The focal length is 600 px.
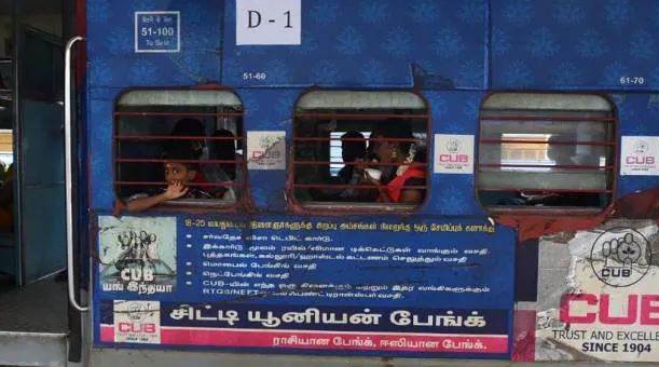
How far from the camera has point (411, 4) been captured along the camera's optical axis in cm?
301

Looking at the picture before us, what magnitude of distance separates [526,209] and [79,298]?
243 cm

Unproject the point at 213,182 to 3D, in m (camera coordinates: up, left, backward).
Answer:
(0.00, 0.63, -3.22)

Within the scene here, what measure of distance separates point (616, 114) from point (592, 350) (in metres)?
1.21

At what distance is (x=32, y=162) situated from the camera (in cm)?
478

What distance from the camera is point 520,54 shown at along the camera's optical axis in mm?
2983

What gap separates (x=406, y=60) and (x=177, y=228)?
1.47m

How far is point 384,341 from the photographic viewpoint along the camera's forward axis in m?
3.11

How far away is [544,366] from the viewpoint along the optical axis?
10.1ft

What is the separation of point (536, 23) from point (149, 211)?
2.21m

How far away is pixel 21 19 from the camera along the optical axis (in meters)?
4.66

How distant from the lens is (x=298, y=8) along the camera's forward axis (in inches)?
120

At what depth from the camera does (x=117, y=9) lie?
3108 mm

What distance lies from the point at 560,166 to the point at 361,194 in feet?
3.37

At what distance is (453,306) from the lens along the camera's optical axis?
10.1 feet

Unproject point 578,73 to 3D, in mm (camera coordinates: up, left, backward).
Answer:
(547, -1245, -2970)

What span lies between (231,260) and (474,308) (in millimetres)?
1285

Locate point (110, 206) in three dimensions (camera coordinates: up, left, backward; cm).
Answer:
(-12, 116, -316)
